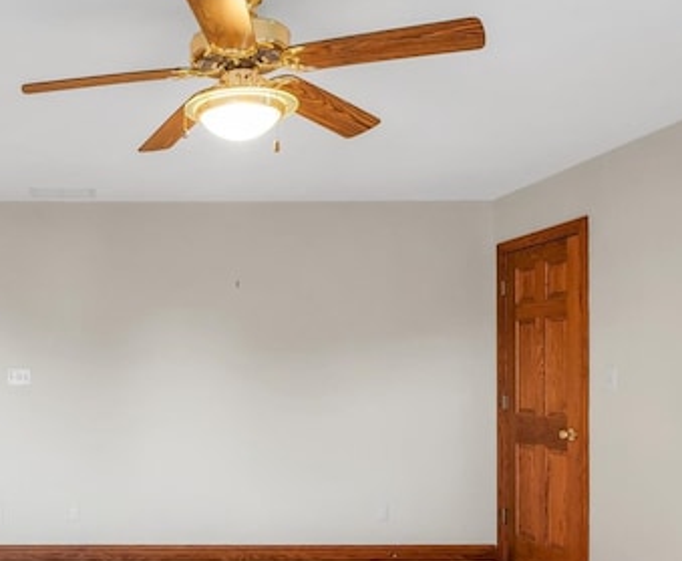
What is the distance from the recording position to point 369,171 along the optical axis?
4.24m

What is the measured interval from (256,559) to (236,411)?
1027 mm

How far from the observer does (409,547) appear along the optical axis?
15.5 ft

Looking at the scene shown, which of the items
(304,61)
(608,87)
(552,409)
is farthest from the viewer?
(552,409)

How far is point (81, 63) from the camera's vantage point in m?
2.54

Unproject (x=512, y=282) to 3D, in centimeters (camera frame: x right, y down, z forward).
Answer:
(114, 3, 489)

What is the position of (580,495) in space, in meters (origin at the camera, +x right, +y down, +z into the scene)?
(1.35, 1.24, 4.04)

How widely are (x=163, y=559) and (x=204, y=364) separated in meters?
1.36

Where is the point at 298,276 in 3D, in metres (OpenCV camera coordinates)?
(-0.31, -0.02, 4.89)

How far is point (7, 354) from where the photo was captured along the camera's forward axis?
447cm

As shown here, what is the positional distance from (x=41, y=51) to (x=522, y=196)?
3.27m

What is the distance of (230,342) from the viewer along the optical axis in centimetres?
474

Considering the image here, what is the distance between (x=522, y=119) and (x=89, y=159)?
7.33 ft

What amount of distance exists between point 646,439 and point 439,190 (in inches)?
79.5

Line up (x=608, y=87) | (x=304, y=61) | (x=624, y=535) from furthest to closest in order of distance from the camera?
(x=624, y=535) > (x=608, y=87) > (x=304, y=61)

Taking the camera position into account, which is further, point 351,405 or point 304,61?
point 351,405

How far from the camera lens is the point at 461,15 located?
7.79 ft

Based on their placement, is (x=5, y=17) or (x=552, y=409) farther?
(x=552, y=409)

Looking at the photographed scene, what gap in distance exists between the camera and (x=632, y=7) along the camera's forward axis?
2.41 meters

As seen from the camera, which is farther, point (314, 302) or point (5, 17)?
point (314, 302)

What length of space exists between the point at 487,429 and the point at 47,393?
3.07 metres

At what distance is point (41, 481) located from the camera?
4398mm

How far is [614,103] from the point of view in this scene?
3.29m
